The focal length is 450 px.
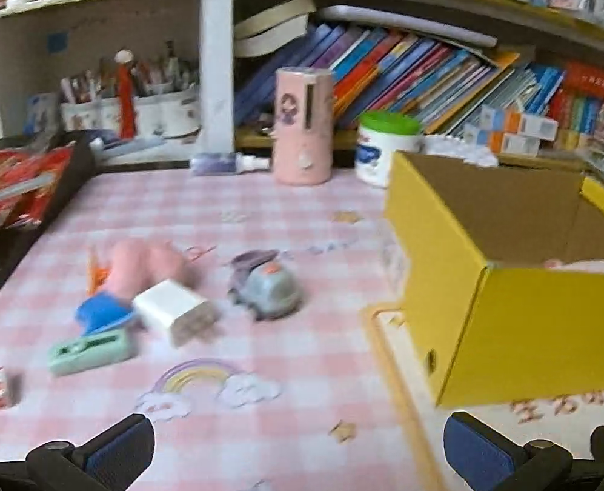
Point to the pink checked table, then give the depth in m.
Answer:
[275, 436], 0.270 m

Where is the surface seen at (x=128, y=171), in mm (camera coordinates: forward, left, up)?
(720, 291, 131)

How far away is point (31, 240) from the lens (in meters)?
0.475

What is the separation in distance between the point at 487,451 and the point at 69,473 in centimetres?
10.0

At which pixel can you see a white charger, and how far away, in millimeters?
(175, 311), 336 millimeters

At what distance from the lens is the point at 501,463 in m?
0.094

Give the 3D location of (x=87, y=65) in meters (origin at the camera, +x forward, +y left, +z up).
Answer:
(0.852, 0.457, 0.405)

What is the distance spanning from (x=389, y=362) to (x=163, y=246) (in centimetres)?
21.7

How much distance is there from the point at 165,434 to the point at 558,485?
0.249m

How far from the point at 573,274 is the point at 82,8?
3.273 ft

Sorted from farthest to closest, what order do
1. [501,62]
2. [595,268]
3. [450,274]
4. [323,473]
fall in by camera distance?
[501,62]
[595,268]
[450,274]
[323,473]

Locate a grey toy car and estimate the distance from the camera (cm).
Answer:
[266, 287], 36.1 cm

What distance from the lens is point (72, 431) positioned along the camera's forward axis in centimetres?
25.7

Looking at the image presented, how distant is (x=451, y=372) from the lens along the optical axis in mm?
278

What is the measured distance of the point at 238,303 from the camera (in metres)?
0.393

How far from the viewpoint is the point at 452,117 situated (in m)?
0.787

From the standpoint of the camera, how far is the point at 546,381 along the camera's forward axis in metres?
0.291

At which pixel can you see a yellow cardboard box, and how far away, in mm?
(554, 323), 261 mm

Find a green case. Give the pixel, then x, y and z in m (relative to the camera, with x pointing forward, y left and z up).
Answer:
(91, 354), at (0.307, 0.159, -0.078)

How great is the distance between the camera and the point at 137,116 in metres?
0.816

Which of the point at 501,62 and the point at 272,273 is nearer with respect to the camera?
the point at 272,273

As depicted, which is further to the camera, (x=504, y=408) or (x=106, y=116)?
(x=106, y=116)

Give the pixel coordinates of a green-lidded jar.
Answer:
(388,148)
